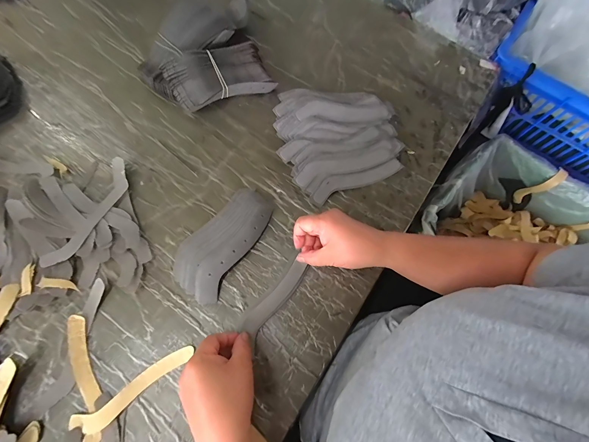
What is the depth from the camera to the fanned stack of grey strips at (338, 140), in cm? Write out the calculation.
Edges: (278, 149), (403, 148)
Real size across the line of sight ≈ 21.3 cm
Apparent size = √((403 − 278)² + (149 − 148)²) = 125 px
Focal length ≈ 270 px
Distance from the camera = focal length × real size / apparent size = 270 × 21.3 / 125 = 46.0 cm
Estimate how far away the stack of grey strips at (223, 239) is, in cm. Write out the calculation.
Edges: (254, 190), (185, 292)
Real size across the line of sight ≈ 18.0 cm
Apparent size = √((254 − 185)² + (292 − 190)²) = 123 px
Distance from the camera = focal length × real size / apparent size = 270 × 18.0 / 123 = 39.5 cm
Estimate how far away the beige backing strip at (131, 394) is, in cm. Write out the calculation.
Edges: (69, 429), (194, 350)
Real size across the line of sight ≈ 18.1 cm
Apparent size = √((194 − 69)² + (429 − 350)²) = 148 px
Distance from the camera = focal length × real size / apparent size = 270 × 18.1 / 148 = 33.0 cm
